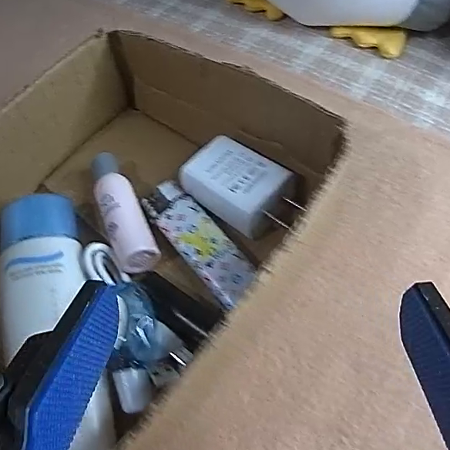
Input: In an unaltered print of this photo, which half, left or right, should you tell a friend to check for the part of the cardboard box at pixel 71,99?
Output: left
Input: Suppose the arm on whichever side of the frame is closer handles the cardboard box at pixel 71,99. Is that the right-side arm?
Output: no
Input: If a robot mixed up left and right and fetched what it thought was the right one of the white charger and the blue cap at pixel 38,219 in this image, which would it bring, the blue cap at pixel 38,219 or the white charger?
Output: the blue cap
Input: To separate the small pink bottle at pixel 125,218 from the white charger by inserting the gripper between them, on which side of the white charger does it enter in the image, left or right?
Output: left
